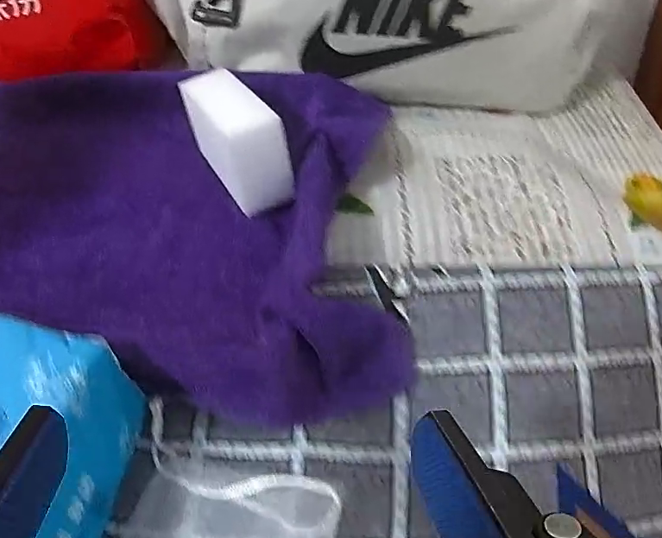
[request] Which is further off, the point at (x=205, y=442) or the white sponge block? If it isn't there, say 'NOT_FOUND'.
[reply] My answer is the white sponge block.
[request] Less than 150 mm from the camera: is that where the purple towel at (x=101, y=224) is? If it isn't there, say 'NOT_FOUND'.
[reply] no
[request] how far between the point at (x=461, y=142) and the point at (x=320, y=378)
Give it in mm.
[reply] They're about 201 mm apart.
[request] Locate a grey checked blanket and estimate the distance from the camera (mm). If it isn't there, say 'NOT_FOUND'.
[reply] (x=617, y=378), 217 mm
